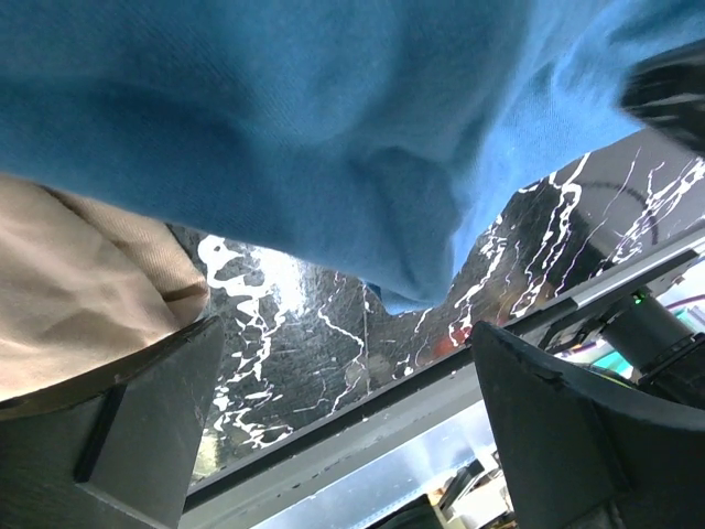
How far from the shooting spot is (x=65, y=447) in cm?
6.8

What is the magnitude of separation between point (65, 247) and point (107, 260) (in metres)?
0.012

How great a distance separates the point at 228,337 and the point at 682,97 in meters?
0.174

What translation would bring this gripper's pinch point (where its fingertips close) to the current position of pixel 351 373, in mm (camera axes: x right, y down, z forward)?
(0, 47, 125)

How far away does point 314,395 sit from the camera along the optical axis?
272 millimetres

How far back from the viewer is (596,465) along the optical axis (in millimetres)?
73

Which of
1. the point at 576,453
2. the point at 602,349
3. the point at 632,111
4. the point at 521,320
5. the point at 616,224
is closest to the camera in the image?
the point at 576,453

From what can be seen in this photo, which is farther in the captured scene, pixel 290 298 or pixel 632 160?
pixel 632 160

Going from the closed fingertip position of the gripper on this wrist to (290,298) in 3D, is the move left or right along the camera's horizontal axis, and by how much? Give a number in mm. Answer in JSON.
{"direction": "left", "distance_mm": 26}

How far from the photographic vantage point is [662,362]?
0.393 meters

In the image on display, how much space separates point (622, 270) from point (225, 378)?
0.367 meters

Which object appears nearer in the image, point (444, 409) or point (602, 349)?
point (444, 409)

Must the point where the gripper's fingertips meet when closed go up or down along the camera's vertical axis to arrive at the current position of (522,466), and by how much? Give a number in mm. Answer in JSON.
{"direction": "down", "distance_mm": 29}

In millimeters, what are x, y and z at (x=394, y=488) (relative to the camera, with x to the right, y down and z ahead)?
(60, 324, 628)

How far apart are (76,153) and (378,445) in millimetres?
381

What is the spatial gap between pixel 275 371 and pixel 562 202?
0.608 ft

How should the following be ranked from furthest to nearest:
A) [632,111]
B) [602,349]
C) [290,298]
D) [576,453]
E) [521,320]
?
[602,349], [521,320], [290,298], [632,111], [576,453]

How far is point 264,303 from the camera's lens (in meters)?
0.183

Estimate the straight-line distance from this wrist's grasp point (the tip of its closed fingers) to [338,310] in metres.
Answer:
0.065

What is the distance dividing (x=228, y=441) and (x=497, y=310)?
204 mm

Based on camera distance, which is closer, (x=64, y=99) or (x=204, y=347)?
(x=64, y=99)

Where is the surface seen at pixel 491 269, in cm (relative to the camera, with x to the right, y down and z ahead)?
(8.4, 0.1, 26.2)

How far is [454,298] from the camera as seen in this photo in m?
0.267

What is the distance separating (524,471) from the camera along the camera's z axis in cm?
10.3

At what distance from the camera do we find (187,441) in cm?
11.7

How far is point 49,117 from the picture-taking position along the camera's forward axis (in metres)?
0.091

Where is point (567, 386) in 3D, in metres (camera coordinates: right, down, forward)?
(0.044, 0.024, 0.087)
